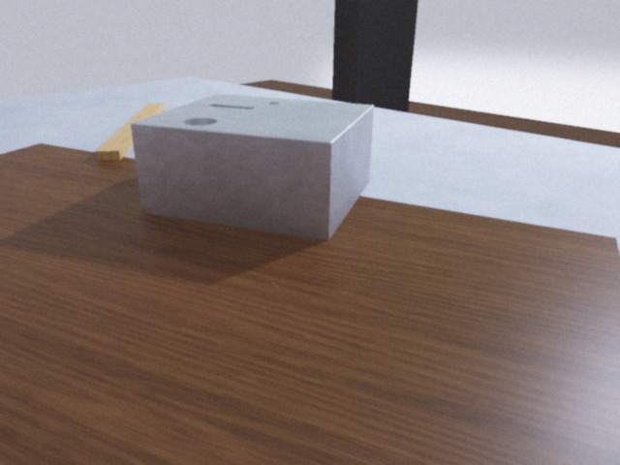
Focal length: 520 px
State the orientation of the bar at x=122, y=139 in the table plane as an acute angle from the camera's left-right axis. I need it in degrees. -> 86°.
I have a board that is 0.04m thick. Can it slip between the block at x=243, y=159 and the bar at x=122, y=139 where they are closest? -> Yes.
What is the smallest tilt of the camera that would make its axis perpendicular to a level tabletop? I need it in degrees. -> 65°.
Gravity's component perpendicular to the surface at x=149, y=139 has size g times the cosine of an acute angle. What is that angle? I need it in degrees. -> 90°.
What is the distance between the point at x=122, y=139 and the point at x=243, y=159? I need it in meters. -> 0.18m.
